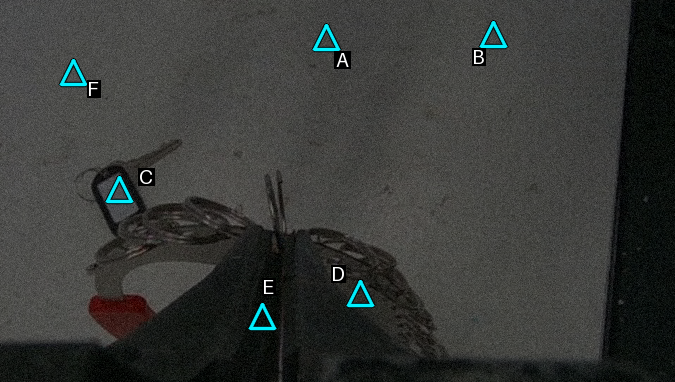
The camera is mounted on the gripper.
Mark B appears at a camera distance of 0.375 m.
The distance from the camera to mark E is 0.104 m.
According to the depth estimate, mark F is 0.395 m from the camera.
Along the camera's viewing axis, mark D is 0.172 m out.
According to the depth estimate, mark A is 0.389 m from the camera.
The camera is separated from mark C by 0.328 m.
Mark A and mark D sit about 0.252 m from each other.
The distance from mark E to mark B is 0.314 m.
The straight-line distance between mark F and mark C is 0.117 m.
